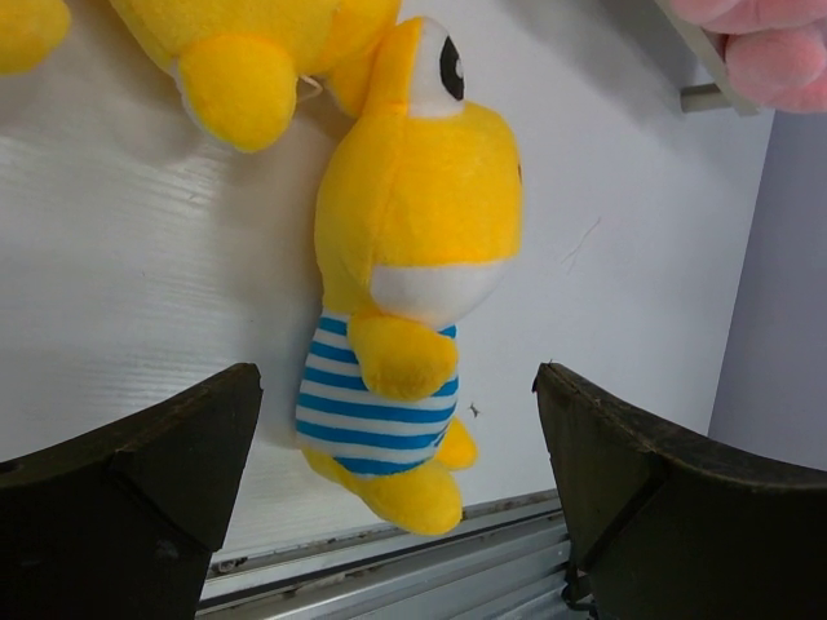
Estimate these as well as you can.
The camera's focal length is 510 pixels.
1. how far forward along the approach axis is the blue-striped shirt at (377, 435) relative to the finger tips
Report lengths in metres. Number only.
0.011
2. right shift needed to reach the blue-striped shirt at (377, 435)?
no
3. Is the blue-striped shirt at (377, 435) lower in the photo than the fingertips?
yes
